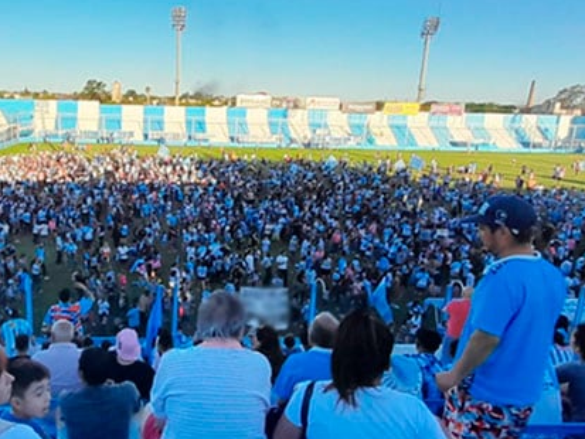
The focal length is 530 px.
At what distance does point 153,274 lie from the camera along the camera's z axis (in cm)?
1221

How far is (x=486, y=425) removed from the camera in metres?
2.62

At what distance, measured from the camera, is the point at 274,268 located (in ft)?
47.0

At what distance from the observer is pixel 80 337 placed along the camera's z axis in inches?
239

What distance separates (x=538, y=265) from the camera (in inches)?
96.0

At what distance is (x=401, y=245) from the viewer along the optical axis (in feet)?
50.6

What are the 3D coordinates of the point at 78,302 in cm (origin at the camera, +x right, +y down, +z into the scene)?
(-365, 142, 853)

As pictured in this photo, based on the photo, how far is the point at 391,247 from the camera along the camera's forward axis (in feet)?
51.0

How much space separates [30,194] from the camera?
1895 cm

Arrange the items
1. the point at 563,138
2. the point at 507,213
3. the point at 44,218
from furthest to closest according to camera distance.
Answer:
the point at 563,138 > the point at 44,218 > the point at 507,213

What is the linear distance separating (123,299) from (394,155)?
43.0 meters

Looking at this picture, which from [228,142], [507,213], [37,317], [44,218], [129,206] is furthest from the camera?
[228,142]

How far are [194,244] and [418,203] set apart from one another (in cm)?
1195

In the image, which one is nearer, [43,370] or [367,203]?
[43,370]

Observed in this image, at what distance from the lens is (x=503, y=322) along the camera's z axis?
2.38 m

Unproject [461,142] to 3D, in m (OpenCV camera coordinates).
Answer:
(16.83, -7.90, 60.35)

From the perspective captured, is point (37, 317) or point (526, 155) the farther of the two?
point (526, 155)

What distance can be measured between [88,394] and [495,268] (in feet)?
6.57

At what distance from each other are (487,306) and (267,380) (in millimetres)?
1008

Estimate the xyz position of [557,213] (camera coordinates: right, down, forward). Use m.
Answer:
(9.74, -0.18, 22.69)

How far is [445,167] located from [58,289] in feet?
108

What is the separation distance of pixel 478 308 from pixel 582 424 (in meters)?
1.43

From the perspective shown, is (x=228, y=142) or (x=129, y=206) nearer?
(x=129, y=206)
